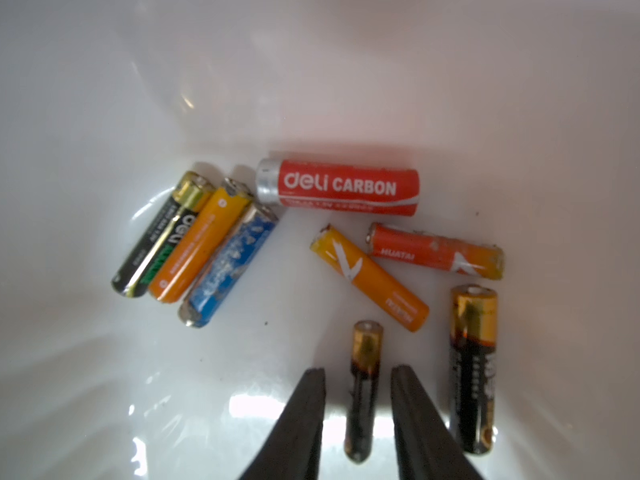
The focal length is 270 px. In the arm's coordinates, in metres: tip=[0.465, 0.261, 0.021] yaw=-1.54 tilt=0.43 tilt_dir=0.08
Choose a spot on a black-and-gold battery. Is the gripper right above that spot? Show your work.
Black-and-gold battery: pixel (365, 349)
Going straight down, the gripper lands at: (356, 390)
Gap right in the picture ~ 0.002 m
Gap up in the picture ~ 0.015 m
Picture right, in the arm's axes = (cos(yaw), sin(yaw)) = (cos(-1.54), sin(-1.54)) = (0.031, -1.000)
Picture up, in the arm's axes = (-sin(yaw), cos(yaw)) = (1.000, 0.031)
Move = gap right * picture right + gap up * picture up = 0.002 * (0.031, -1.000) + 0.015 * (1.000, 0.031) = (0.015, -0.002) m
New position = tip + move = (0.465, 0.261) + (0.015, -0.002) = (0.480, 0.259) m
Distance to move = sqrt(0.015**2 + (-0.002)**2) = 0.015 m
Lined up (within 0.02 m)? 0.015 < 0.02, so yes
